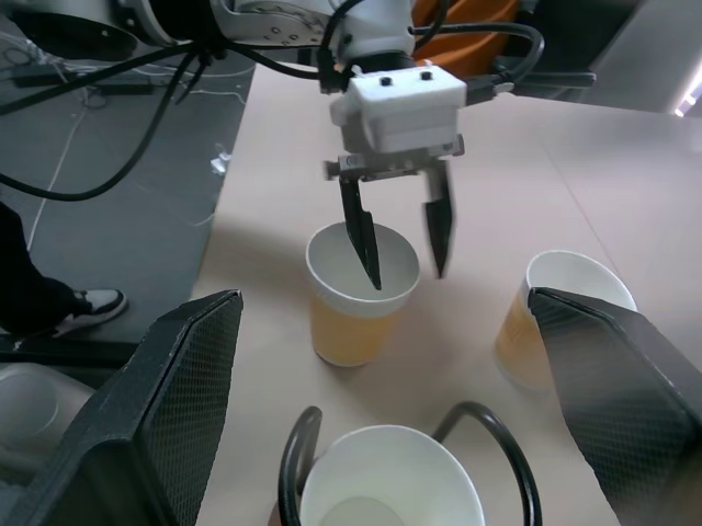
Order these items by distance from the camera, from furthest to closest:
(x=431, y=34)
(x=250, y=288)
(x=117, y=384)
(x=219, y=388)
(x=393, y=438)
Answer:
(x=250, y=288) > (x=431, y=34) > (x=393, y=438) > (x=219, y=388) > (x=117, y=384)

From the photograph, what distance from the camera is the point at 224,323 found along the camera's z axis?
0.294ft

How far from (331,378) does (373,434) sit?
0.109 m

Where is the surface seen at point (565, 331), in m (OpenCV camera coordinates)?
(0.044, 0.014, 0.087)

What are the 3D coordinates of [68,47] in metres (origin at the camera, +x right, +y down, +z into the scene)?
(-0.183, -0.143, 0.281)

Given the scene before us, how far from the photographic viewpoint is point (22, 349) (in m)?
0.982

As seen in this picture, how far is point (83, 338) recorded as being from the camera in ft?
3.747

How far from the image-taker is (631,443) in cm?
6.7

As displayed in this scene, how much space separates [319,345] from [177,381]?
0.248 meters

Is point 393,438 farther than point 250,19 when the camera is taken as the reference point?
No

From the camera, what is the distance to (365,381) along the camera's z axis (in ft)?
1.021

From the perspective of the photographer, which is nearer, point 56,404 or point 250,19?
point 250,19

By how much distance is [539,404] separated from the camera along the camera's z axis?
0.316m

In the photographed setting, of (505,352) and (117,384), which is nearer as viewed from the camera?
(117,384)

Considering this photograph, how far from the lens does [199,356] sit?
0.075 metres

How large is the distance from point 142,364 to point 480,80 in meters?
0.253

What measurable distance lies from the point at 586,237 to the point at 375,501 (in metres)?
0.358

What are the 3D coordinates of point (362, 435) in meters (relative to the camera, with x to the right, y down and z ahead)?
(0.007, 0.079, 0.201)

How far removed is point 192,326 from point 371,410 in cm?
24.3

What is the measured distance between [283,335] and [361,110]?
0.182m

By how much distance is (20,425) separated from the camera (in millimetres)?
384

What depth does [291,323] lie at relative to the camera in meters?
0.336

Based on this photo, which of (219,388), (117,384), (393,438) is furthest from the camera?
(393,438)
